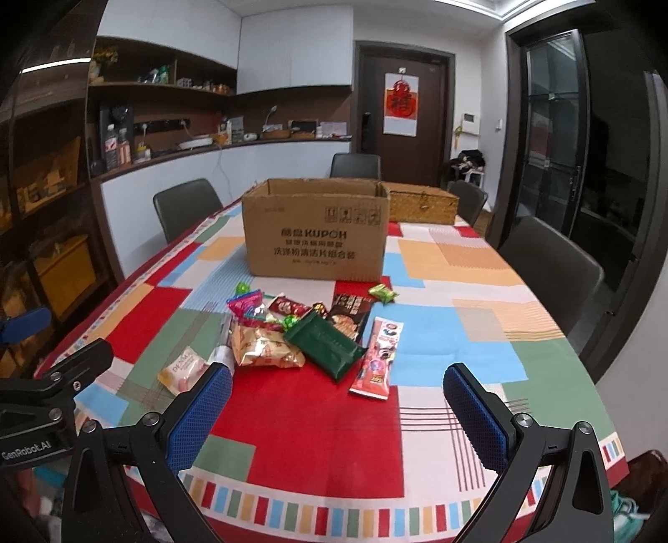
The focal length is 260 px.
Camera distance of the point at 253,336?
26.1 cm
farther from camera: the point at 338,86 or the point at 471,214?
the point at 338,86
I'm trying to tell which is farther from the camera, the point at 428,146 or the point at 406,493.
the point at 428,146
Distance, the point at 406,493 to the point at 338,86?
239.1 cm
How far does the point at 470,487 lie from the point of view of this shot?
15.2 cm
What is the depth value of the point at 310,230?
38.2 cm
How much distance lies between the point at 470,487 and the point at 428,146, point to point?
272.1 cm
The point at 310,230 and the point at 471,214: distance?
68.9 cm
